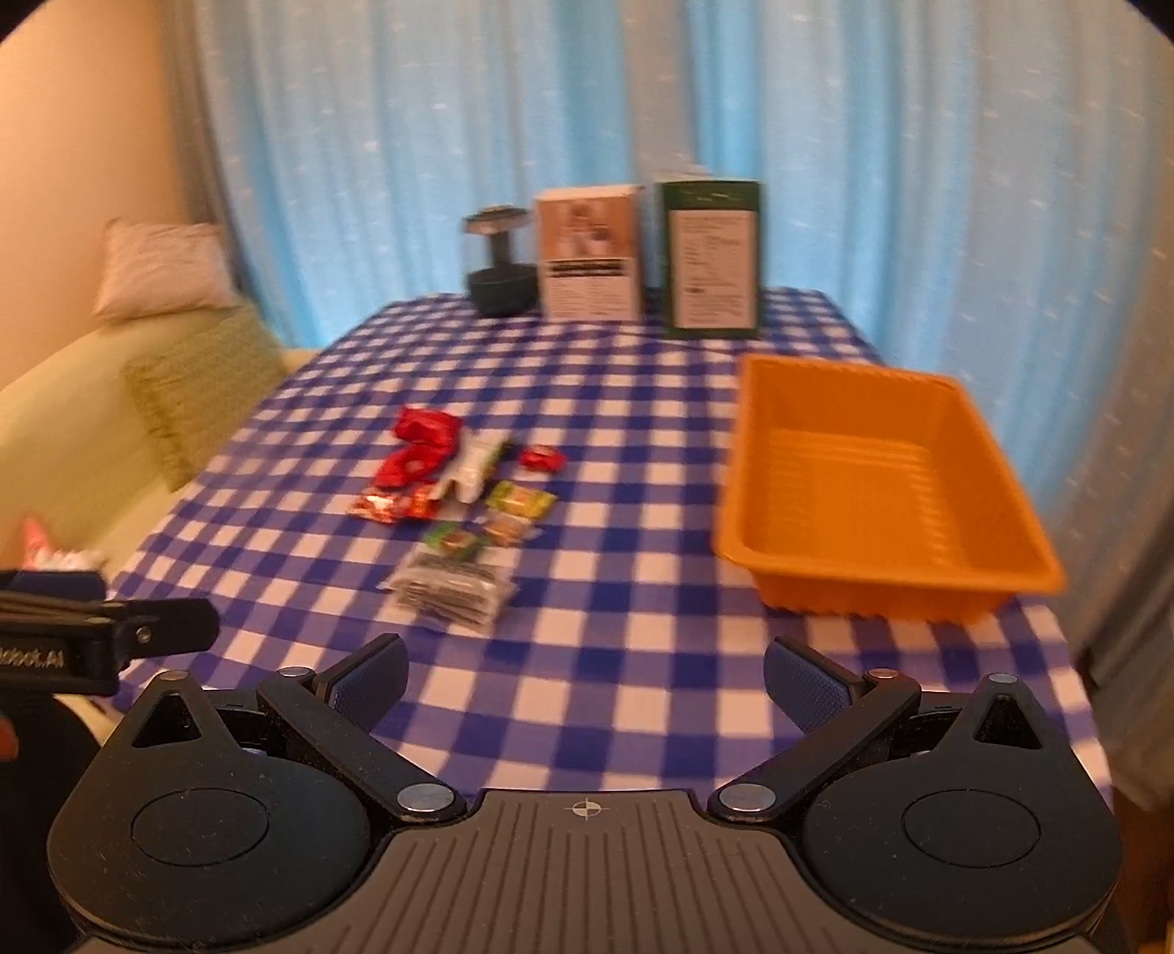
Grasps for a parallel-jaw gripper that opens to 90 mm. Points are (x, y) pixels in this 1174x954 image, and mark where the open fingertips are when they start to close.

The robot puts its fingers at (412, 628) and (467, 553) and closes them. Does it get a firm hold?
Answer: Yes

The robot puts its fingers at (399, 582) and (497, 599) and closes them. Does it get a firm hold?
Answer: No

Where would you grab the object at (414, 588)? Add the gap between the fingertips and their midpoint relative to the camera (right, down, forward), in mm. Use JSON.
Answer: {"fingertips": [[415, 630], [474, 553]], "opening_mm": 77, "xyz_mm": [-94, 56, 366]}

